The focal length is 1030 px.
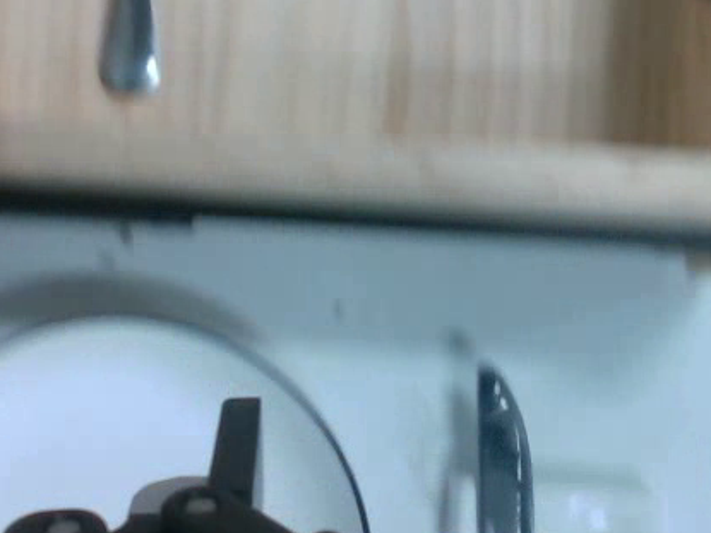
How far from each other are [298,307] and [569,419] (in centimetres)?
10.7

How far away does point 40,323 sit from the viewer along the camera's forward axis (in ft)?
1.236

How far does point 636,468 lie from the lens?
38.3 centimetres

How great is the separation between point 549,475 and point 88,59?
0.743 feet

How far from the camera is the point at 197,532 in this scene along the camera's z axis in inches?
4.82

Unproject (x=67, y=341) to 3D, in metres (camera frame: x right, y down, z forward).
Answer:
(-0.101, 0.027, 0.362)

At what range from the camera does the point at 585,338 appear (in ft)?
1.267

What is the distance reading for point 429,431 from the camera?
15.01 inches

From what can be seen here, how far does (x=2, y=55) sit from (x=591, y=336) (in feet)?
0.794

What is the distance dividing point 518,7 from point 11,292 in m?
0.217

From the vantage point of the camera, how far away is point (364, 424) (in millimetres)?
380

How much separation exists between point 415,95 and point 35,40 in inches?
5.65

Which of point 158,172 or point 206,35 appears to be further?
point 206,35

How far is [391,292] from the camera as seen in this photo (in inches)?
15.14

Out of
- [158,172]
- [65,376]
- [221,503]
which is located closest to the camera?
[221,503]

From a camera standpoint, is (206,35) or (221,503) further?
(206,35)

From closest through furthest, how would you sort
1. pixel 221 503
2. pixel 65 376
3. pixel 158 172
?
pixel 221 503, pixel 158 172, pixel 65 376

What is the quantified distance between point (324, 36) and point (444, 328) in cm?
11.8

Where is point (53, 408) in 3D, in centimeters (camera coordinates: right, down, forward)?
(-10.8, 5.1, 36.8)

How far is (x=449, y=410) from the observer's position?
382 millimetres

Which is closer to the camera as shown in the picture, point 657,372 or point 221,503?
point 221,503

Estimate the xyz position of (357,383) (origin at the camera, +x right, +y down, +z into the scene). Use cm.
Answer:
(0.1, 4.3, 38.1)

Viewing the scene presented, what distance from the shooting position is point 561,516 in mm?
366
